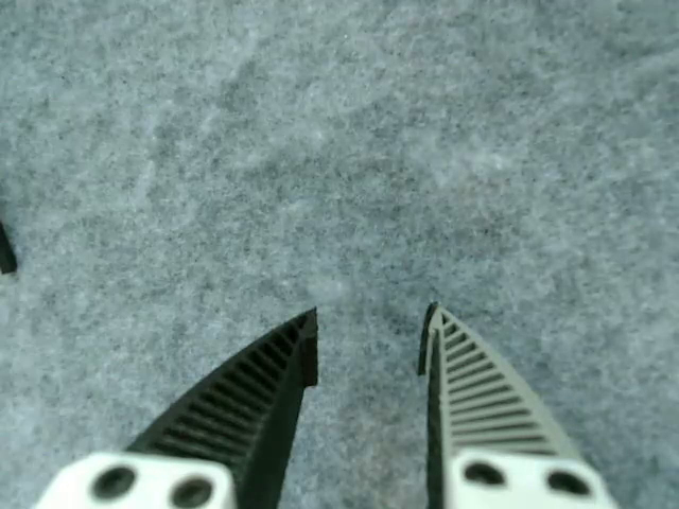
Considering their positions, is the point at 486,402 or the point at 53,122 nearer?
the point at 486,402

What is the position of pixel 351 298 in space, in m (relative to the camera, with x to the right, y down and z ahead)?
(0.004, 0.012, 0.133)

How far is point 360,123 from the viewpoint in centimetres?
13.5

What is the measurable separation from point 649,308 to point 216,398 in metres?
0.106

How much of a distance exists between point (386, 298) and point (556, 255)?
45mm

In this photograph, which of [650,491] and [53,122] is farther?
[53,122]

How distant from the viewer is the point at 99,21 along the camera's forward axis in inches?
5.94

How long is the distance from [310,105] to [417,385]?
8.4cm

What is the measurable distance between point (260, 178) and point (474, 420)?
0.088 m

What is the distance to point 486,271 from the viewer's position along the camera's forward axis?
127 millimetres

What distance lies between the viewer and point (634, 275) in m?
0.122

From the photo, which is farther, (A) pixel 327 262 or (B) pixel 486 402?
(A) pixel 327 262

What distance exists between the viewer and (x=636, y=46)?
0.410ft

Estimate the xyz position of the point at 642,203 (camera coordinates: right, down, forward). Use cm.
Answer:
(7.7, -1.3, 12.3)

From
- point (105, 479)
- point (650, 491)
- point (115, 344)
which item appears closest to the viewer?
point (105, 479)

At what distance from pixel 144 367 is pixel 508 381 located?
0.102m

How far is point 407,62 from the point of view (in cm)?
13.4

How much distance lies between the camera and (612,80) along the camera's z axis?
126mm

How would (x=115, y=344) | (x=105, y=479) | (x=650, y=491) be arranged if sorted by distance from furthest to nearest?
1. (x=115, y=344)
2. (x=650, y=491)
3. (x=105, y=479)

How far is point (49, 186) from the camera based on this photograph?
15.0 centimetres

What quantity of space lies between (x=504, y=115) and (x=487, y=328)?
57mm

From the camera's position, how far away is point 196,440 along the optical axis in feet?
0.272

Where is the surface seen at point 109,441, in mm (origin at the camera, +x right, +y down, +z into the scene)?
(-67, 55, 141)
